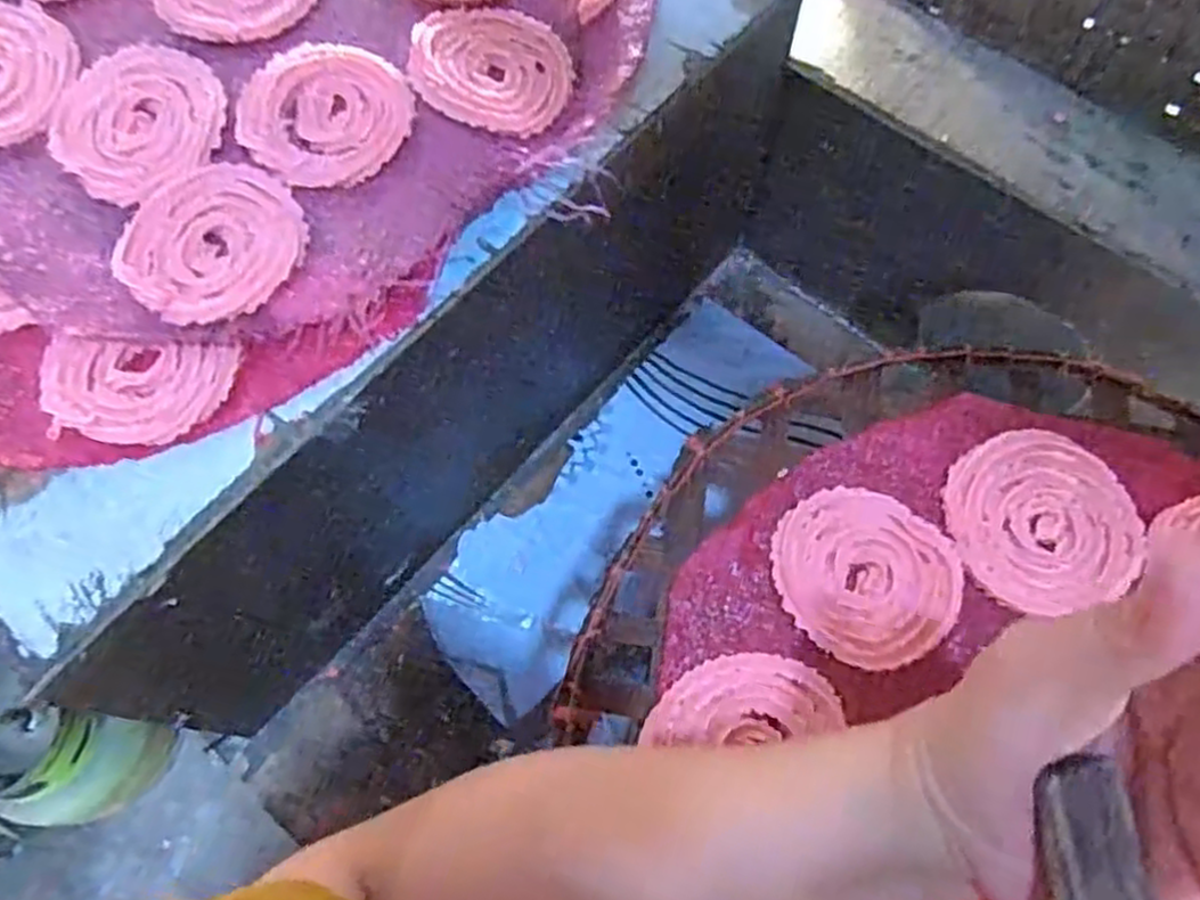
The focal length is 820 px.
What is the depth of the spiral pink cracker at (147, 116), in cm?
40.2
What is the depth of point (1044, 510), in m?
0.367
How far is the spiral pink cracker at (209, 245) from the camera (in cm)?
38.2
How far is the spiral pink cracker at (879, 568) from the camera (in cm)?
36.1
